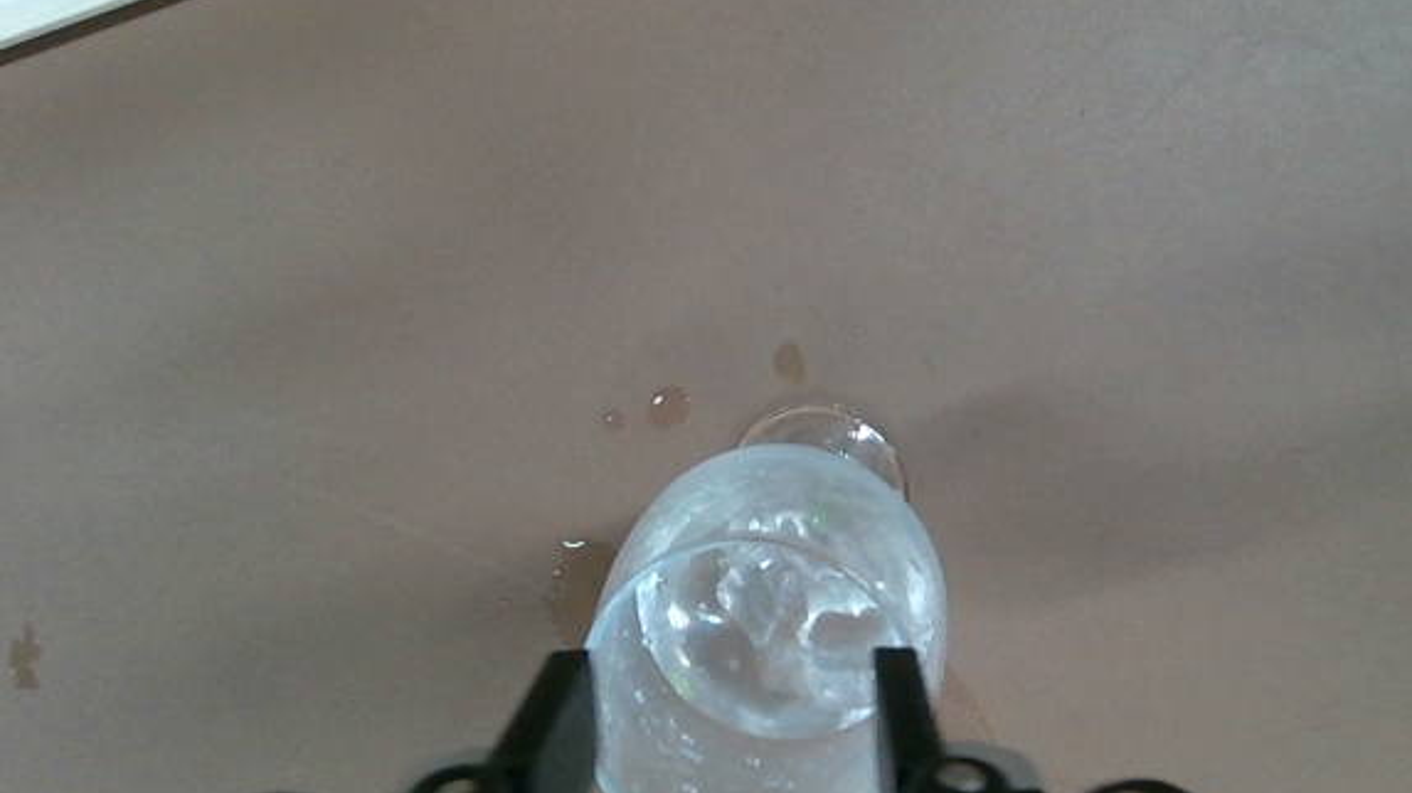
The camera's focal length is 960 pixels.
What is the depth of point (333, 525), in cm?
38.6
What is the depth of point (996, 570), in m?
0.363
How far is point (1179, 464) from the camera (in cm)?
35.5
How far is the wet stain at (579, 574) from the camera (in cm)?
39.2
